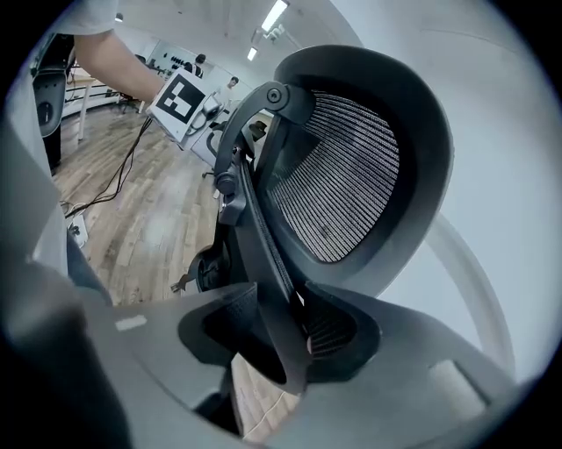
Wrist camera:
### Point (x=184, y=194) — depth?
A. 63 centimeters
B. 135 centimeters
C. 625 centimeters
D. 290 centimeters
B

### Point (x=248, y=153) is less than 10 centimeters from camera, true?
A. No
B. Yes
A

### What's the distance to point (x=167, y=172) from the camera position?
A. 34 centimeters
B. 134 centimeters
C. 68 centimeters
B

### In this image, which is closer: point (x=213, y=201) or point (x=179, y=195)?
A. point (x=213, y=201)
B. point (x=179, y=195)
B

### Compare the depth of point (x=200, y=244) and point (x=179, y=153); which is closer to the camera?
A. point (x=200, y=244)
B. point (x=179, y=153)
A

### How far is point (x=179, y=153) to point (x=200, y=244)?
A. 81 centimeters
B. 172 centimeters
B

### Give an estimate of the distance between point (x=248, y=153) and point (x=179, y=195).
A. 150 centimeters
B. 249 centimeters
A

